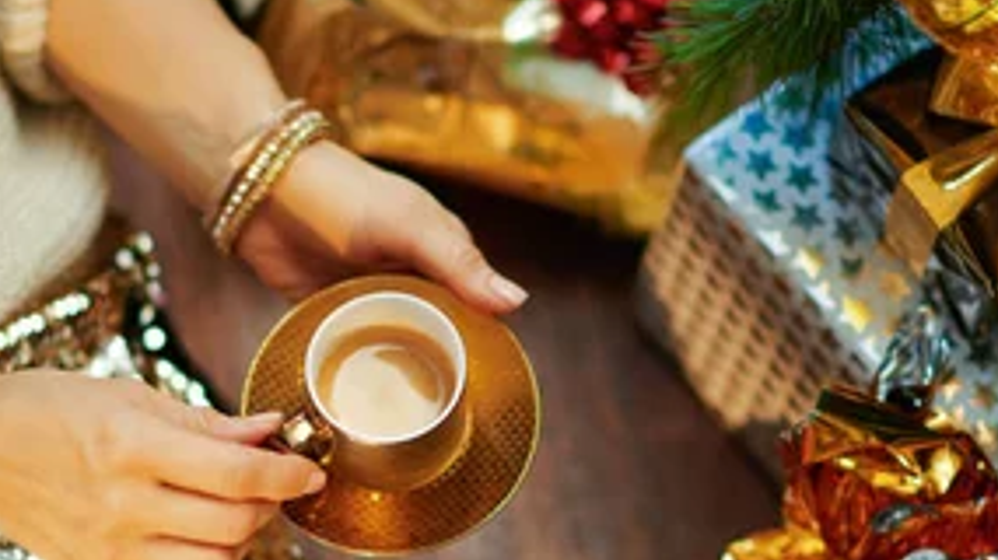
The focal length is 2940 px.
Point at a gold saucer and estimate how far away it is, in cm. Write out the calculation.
Pixel: (460, 481)
Endpoints: (257, 351), (516, 488)
Apparent size = sqrt((516 - 257)^2 + (488 - 351)^2) = 293 px
True size ≈ 11.7 cm
Distance = focal length * true size / apparent size = 2940 * 11.7 / 293 = 117.4 cm
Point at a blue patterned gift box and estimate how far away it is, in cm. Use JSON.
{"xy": [835, 320], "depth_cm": 136.8}
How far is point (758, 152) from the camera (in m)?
1.393
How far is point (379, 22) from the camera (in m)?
1.500
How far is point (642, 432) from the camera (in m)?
1.588
